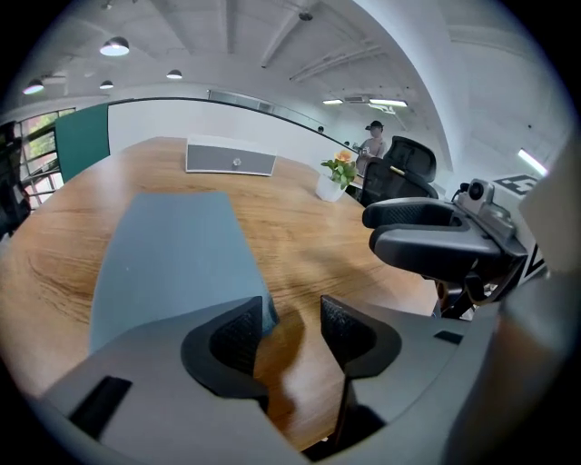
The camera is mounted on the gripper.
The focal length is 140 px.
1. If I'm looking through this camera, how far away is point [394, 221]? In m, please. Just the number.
0.13
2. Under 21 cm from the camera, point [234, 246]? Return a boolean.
true
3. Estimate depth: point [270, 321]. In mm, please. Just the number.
107
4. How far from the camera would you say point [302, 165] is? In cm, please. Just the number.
83
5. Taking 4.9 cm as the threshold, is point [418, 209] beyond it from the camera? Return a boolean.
true
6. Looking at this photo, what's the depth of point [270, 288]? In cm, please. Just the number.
14
